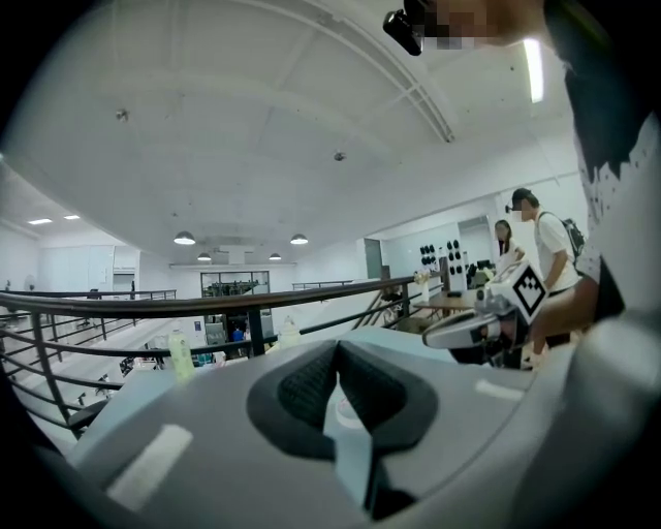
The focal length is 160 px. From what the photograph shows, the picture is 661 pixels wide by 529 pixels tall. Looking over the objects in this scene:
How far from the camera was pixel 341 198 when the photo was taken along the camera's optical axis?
4.864 m

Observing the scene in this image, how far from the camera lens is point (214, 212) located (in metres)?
4.283

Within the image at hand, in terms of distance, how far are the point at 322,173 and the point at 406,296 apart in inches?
139.34

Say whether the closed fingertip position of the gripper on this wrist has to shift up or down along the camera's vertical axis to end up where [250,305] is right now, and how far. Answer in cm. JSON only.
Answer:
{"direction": "down", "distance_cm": 14.9}

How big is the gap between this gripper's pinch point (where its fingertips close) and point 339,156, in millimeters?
2746

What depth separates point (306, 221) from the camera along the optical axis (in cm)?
625.4

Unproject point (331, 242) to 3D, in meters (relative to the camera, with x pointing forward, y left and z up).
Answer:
(5.416, 0.141, 0.721)

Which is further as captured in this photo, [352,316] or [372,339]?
[352,316]

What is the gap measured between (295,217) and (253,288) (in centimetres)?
334.4

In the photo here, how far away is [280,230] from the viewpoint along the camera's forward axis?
6.310 m

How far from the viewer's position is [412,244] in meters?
5.063

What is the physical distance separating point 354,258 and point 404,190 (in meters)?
2.552

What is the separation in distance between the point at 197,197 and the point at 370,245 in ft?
17.972

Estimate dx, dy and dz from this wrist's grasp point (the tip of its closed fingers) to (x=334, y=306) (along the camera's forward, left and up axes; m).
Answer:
(2.829, 0.026, -0.787)

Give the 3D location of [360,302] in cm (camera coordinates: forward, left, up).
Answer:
(333.8, -56.8, -86.6)

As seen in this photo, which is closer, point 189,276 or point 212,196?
point 212,196

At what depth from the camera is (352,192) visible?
4457mm

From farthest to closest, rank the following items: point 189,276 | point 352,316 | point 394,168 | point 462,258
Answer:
point 189,276
point 462,258
point 394,168
point 352,316

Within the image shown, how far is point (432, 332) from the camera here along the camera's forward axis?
0.196m

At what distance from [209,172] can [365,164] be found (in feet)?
12.301

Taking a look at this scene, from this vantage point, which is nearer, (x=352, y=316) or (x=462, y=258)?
(x=352, y=316)

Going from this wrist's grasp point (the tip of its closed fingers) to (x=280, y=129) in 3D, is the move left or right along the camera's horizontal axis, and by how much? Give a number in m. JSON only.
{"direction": "left", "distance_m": 0.999}

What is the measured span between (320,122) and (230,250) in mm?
5623

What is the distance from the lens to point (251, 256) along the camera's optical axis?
5.991 meters

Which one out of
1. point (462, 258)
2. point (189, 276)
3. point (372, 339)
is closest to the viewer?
point (372, 339)

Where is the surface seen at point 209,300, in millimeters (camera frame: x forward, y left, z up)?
(577, 562, -167)

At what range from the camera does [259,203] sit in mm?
4471
